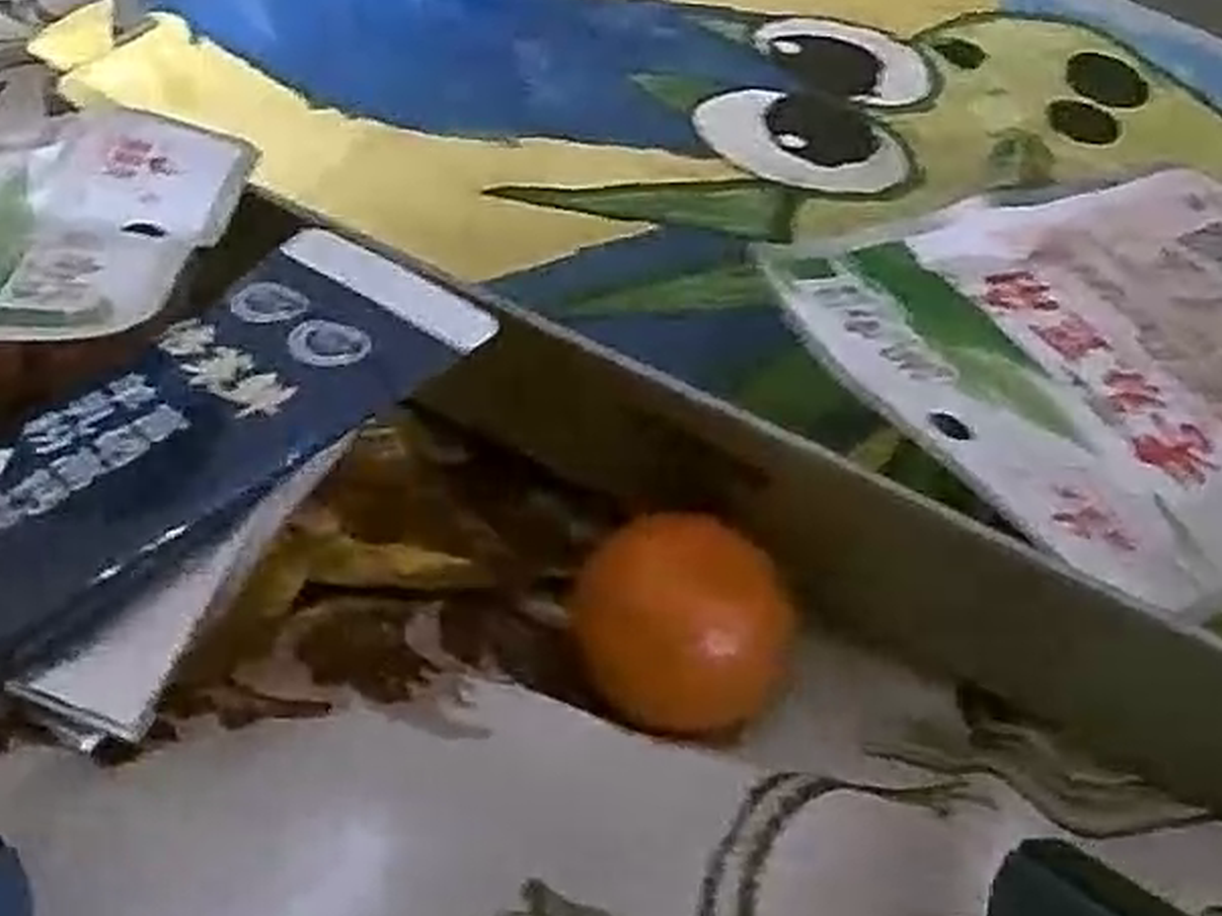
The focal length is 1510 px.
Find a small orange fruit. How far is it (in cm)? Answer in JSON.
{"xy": [681, 619], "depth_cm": 22.6}
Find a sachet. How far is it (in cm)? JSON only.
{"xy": [128, 477], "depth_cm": 21.2}
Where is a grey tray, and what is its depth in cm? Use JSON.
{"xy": [896, 580], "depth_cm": 22.6}
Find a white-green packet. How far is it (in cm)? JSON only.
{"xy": [1137, 377], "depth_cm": 25.8}
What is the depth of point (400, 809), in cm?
19.3
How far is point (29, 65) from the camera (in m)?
0.36
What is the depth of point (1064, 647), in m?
0.21
